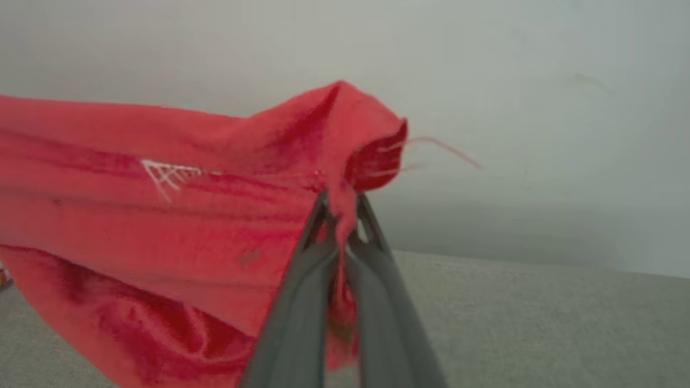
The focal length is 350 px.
dist the spot at pixel [470, 269] to the spot at pixel [433, 276] (m): 0.026
larger camera distance the spot at pixel [457, 329] or the spot at pixel [467, 121]: spot at pixel [467, 121]
closer to camera (the spot at pixel [529, 342] vs the spot at pixel [433, 276]): spot at pixel [529, 342]
